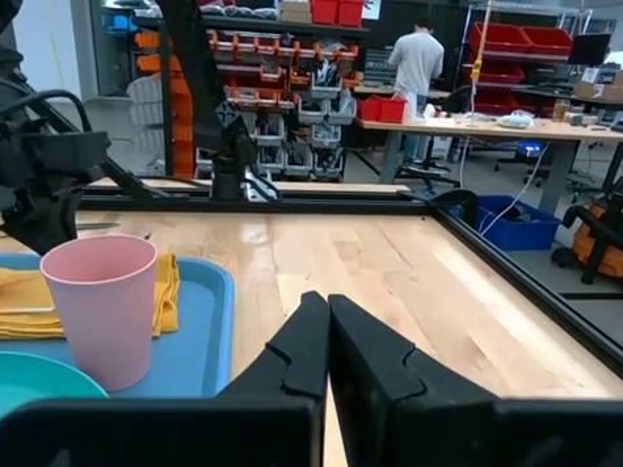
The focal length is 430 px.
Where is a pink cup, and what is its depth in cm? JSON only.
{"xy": [101, 308], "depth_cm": 28.5}
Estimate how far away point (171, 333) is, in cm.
39.5
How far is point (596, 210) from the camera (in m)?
2.302
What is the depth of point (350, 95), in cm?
218.8
